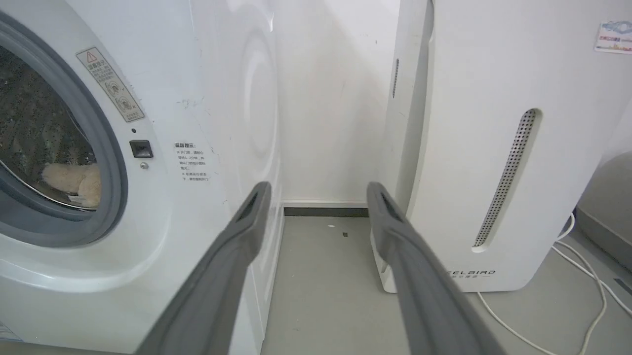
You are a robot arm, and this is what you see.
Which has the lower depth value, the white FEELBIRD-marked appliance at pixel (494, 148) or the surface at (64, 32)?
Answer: It looks like the surface at (64, 32) is nearer.
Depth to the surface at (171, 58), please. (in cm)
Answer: 22.5 centimetres.
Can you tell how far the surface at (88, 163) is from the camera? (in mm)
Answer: Roughly 474 millimetres from the viewpoint.
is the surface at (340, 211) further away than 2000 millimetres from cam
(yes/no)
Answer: No
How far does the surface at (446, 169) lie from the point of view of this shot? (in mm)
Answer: It's about 439 millimetres away.
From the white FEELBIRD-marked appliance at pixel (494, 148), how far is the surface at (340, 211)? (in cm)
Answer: About 58.7 centimetres, straight-line.
